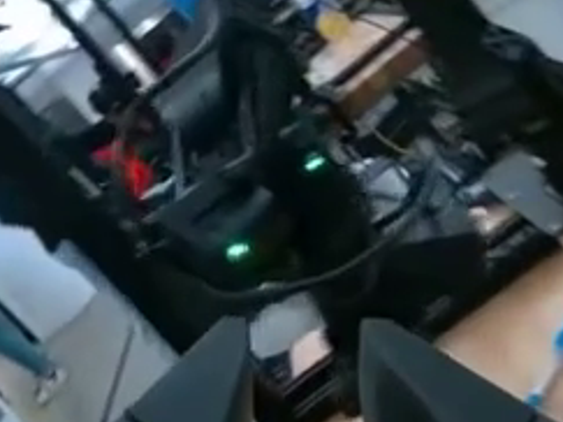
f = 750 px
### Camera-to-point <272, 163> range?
0.420 m

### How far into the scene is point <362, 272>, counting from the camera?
0.442 m

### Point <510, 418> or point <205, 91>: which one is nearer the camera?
point <510, 418>

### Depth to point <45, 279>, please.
5.427 m

